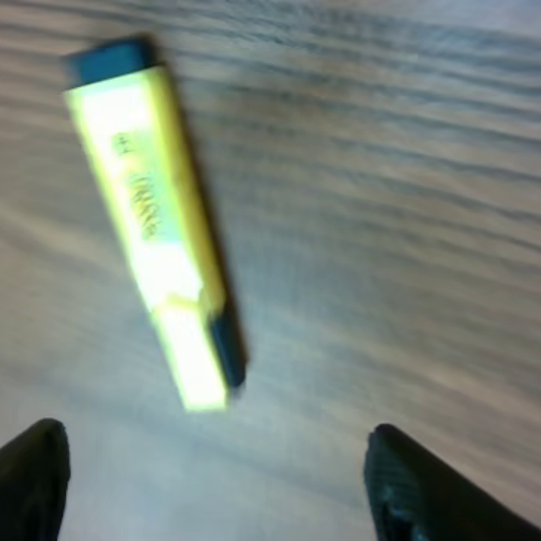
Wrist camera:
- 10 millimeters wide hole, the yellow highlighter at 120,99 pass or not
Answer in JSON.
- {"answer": false}
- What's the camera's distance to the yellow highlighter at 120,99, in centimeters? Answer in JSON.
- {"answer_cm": 12.7}
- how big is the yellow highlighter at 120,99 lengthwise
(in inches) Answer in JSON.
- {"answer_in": 4.7}
